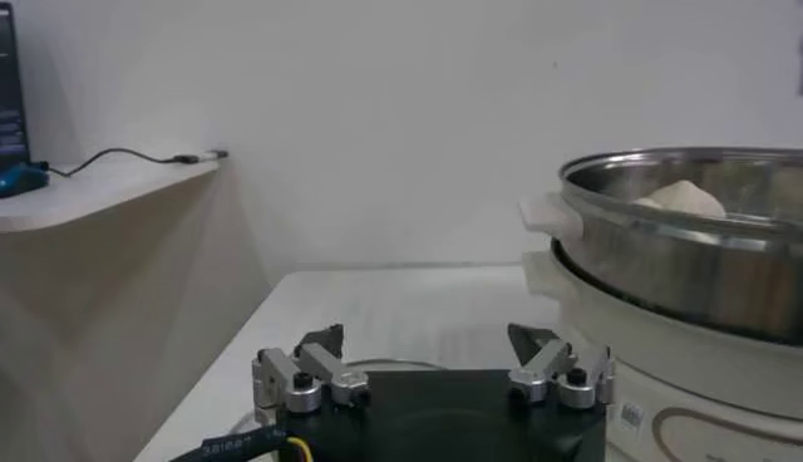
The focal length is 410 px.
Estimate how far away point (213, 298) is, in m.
0.781
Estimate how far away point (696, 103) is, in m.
0.606
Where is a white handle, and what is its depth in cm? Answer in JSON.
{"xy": [550, 217], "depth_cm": 34.0}
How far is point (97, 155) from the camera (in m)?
0.674
